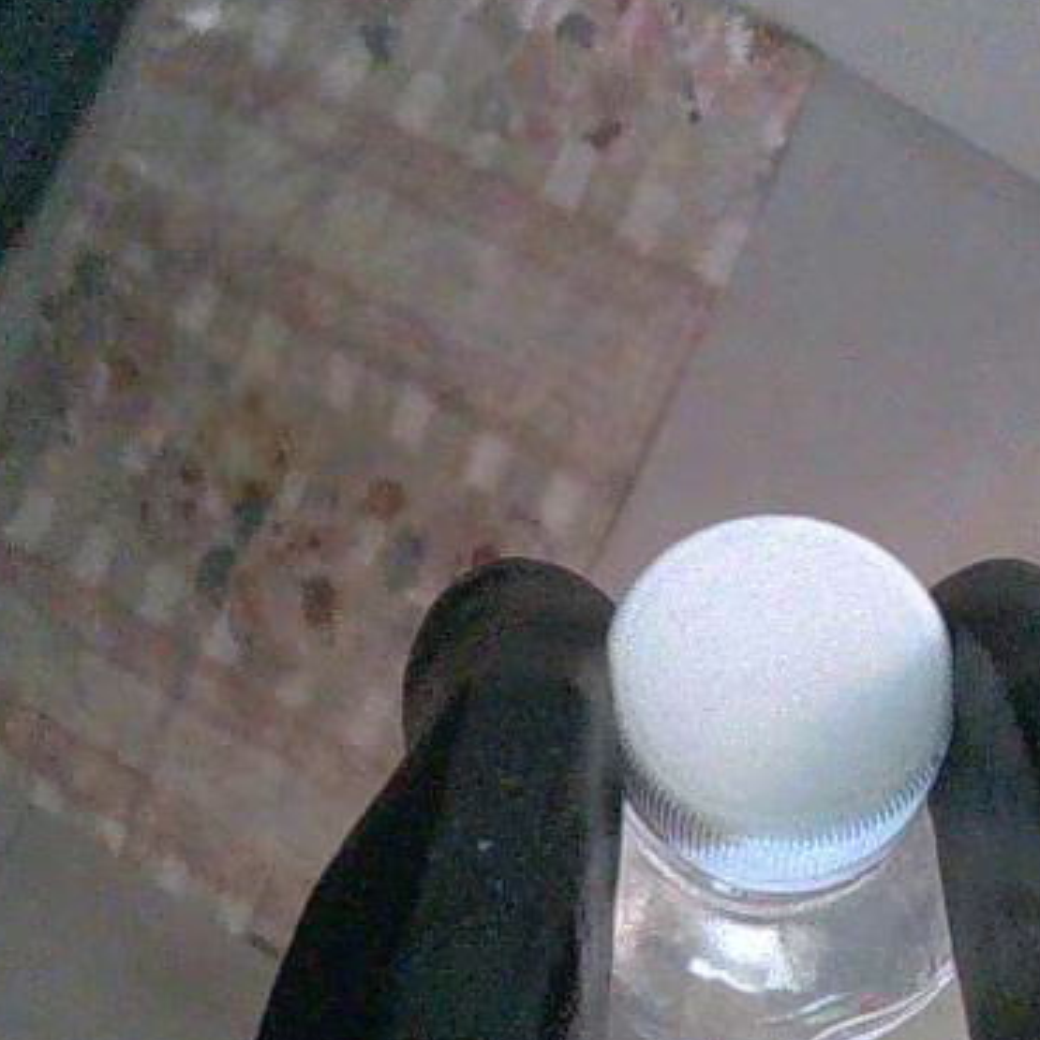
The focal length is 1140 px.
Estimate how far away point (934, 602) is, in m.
0.091
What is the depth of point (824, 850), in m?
0.083
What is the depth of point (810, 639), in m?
0.088
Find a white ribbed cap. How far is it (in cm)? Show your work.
Location: (782, 698)
Opposite edges: (781, 518), (781, 889)
Span in the image = 889 - 518 = 371 px
True span: about 2.9 cm
Distance = focal length * true span / span in the image = 1140 * 2.9 / 371 = 8.9 cm
